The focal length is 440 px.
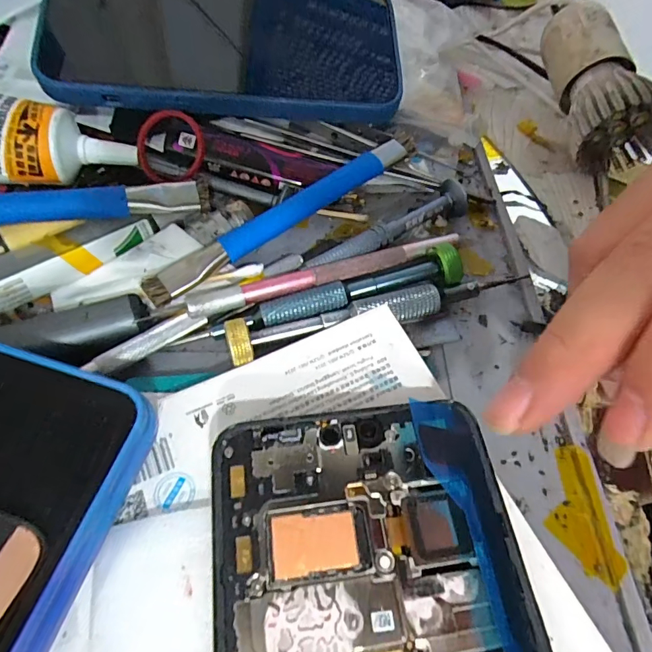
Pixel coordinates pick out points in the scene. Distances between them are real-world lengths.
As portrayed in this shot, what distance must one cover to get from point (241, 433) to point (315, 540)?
1.38 inches

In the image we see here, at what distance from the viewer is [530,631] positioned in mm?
107

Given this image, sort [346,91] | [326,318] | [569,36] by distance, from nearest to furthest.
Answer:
1. [326,318]
2. [569,36]
3. [346,91]

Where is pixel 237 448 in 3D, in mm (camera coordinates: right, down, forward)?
(-25, 35, 125)

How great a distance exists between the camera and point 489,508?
12.2 cm

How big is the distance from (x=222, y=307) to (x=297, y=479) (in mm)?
71

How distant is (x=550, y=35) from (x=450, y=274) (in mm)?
177

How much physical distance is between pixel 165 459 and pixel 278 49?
24.0 centimetres

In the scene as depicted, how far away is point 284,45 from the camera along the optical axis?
10.13 inches

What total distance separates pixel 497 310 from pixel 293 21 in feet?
0.637

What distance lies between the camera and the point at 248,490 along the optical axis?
119mm

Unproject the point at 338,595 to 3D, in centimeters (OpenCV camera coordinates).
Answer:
(0.3, 6.6, 10.8)

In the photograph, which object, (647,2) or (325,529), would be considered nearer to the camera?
(325,529)

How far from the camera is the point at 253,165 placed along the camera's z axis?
198 millimetres

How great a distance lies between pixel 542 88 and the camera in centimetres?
27.5

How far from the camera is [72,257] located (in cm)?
16.6

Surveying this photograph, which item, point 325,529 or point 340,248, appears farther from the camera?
point 340,248

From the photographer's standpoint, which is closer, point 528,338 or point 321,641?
point 321,641

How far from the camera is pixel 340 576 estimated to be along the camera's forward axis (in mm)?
110

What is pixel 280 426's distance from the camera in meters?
0.129

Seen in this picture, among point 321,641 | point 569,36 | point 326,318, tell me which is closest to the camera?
point 321,641

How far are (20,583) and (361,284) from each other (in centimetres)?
13.6

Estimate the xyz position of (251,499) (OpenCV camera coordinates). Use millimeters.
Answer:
(-20, 46, 118)
